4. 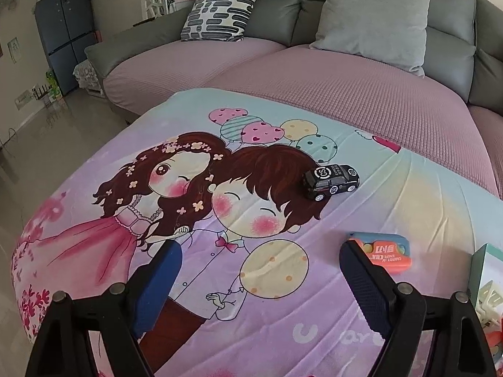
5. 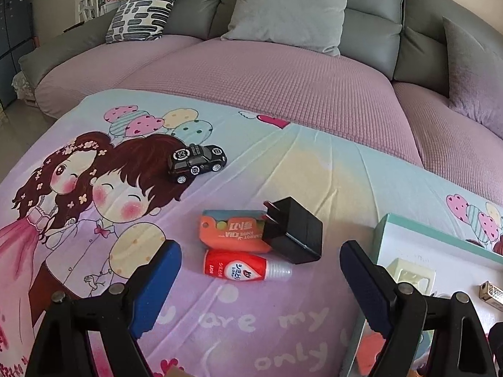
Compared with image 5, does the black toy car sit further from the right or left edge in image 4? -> Left.
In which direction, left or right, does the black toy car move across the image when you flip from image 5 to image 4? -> Right.
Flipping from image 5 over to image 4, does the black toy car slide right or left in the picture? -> Right.
